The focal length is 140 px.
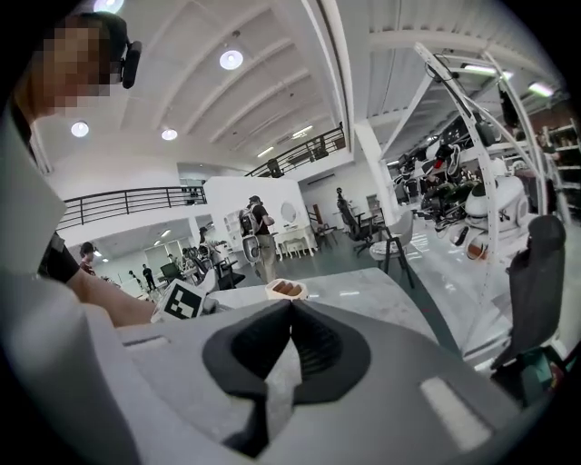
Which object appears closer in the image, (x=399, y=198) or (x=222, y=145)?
(x=399, y=198)

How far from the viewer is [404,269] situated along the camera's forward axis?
5.049ft

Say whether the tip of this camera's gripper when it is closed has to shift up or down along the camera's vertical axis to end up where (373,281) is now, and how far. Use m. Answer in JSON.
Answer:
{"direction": "down", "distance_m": 0.163}

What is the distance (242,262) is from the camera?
15.426 ft

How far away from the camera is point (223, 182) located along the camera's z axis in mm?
4590

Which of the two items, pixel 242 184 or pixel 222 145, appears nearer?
pixel 242 184

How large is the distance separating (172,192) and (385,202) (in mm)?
6710

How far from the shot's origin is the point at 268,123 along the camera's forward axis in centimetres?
575.7

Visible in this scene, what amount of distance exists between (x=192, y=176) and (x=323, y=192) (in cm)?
624.0

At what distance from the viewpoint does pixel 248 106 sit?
447.2 centimetres

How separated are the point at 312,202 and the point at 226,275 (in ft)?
14.299

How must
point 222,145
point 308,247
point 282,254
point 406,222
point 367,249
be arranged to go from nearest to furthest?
point 406,222 < point 367,249 < point 308,247 < point 282,254 < point 222,145

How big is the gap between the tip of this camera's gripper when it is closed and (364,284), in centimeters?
55.2

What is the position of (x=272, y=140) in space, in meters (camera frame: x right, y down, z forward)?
(-1.114, -5.572, 7.412)

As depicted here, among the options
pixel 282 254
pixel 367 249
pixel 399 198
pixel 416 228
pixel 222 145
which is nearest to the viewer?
pixel 416 228

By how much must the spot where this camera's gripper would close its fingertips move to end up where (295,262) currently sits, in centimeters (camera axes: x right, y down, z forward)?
(11.9, 74.0, 329.8)

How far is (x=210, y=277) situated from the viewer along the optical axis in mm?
1477

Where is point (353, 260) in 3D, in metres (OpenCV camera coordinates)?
(1.175, 0.538, 2.415)

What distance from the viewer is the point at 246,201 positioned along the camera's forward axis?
14.192ft

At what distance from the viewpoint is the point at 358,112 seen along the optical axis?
161.8 centimetres

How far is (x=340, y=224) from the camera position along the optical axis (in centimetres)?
536.9

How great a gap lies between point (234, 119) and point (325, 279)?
724.9 cm

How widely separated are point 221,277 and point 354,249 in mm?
2779

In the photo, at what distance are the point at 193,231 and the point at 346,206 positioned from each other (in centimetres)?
534.6

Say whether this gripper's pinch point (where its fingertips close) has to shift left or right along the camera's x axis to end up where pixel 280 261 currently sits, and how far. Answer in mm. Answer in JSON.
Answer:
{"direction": "left", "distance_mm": 317}

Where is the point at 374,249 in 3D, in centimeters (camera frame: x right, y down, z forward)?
(96.4, 20.5, 143.5)

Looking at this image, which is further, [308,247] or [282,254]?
[282,254]
